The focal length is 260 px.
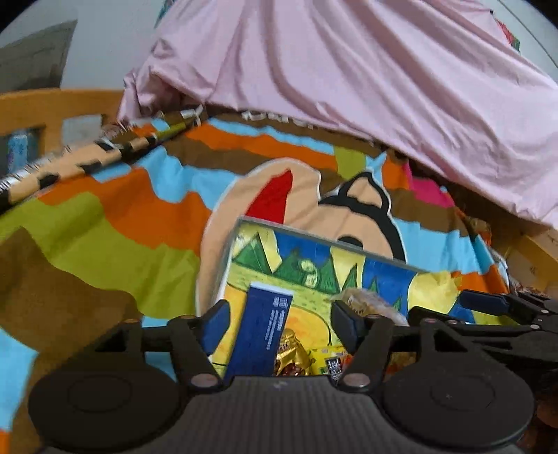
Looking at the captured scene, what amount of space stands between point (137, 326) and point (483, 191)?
0.691 metres

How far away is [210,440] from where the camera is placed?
0.039 metres

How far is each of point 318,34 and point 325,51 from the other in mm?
64

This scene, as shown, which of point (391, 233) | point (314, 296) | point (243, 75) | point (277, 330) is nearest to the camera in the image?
point (277, 330)

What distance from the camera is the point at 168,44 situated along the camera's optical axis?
432mm

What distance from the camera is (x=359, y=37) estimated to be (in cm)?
47.2

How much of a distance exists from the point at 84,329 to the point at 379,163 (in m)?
0.491

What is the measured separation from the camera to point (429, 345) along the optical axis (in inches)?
2.80

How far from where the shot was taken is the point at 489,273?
38.9 cm

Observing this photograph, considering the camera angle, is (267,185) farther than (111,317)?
Yes

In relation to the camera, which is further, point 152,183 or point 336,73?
point 336,73

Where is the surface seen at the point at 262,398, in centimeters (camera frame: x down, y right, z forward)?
(3.7, -0.4, 5.4)

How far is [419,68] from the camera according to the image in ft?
1.445

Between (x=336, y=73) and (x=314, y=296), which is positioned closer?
(x=314, y=296)

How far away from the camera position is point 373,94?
49.2cm

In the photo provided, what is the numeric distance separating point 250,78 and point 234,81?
0.135 feet

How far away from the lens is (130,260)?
19.8cm

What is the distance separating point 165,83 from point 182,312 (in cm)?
50.9

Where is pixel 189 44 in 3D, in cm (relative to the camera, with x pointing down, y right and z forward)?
(-46.6, -21.6, 44.9)

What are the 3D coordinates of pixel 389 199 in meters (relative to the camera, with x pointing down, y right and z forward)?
(-0.074, 0.190, 0.420)

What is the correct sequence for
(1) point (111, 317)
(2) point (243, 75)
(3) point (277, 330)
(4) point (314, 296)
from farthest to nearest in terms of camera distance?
(2) point (243, 75), (4) point (314, 296), (3) point (277, 330), (1) point (111, 317)

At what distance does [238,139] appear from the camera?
41.8 centimetres

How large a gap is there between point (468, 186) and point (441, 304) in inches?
13.50
